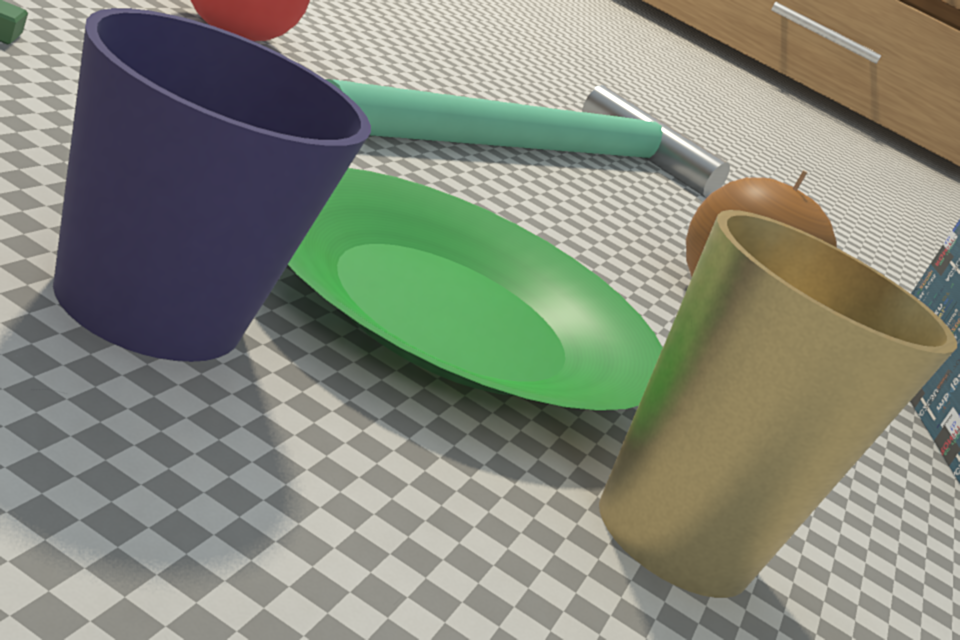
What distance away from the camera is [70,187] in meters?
0.321

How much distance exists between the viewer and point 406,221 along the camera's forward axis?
48.2 centimetres

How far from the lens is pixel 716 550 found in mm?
338

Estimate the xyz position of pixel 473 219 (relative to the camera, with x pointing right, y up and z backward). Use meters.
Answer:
(-0.003, 0.042, -0.502)

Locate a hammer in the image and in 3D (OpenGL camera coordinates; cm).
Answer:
[541, 128], at (3.5, 11.0, -68.2)

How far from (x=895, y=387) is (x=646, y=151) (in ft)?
1.621

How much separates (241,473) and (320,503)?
0.85 inches

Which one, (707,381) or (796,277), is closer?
(707,381)

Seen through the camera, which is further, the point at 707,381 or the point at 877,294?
the point at 877,294

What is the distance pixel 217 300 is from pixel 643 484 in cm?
13.1

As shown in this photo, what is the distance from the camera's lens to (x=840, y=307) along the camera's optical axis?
36.5 cm

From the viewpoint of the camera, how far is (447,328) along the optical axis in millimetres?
424

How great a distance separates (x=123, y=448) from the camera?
291mm

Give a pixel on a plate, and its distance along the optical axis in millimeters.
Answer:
[474,296], 460 millimeters

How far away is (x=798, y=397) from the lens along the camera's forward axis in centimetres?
31.1

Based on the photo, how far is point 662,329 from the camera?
20.91 inches

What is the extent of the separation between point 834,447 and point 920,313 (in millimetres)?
56

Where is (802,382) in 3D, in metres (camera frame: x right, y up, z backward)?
(0.084, -0.016, -0.309)

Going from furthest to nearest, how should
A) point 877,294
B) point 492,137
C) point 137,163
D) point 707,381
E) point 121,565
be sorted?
1. point 492,137
2. point 877,294
3. point 707,381
4. point 137,163
5. point 121,565
